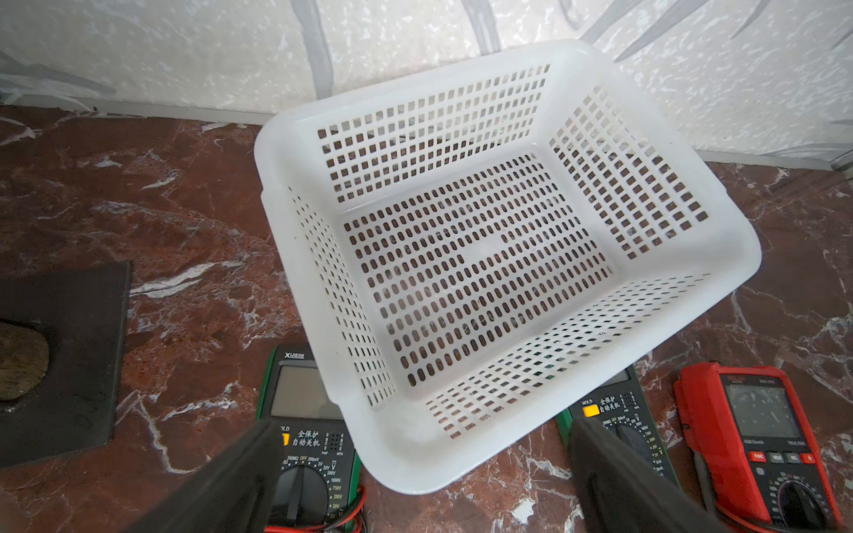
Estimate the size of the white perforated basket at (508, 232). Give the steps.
Physical size ≈ 26.9 cm
Edge pixels: (386, 82), (588, 391)
Apparent size = sqrt((588 - 386)^2 + (391 - 82)^2) = 369 px
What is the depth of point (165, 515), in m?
0.059
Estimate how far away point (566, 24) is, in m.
0.306
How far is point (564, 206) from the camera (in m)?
0.355
